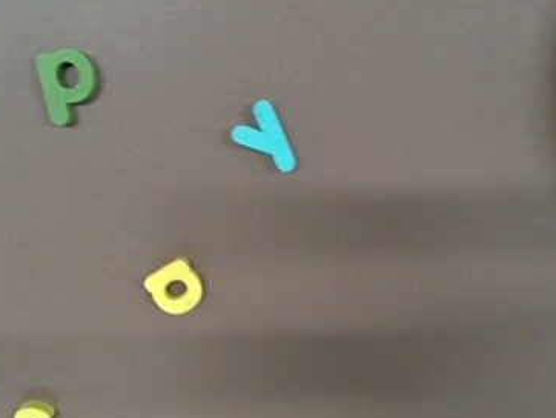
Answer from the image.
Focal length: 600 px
| viewer distance to the spot at (x=415, y=88) | 29 cm |
| measured depth of the spot at (x=364, y=26) | 28 cm |
| the spot at (x=128, y=277) z-depth | 30 cm |
| depth at the spot at (x=137, y=3) | 27 cm |
| Euclidean the spot at (x=235, y=99)–the spot at (x=128, y=277) | 10 cm |
| the spot at (x=76, y=151) depth from viewpoint | 28 cm |
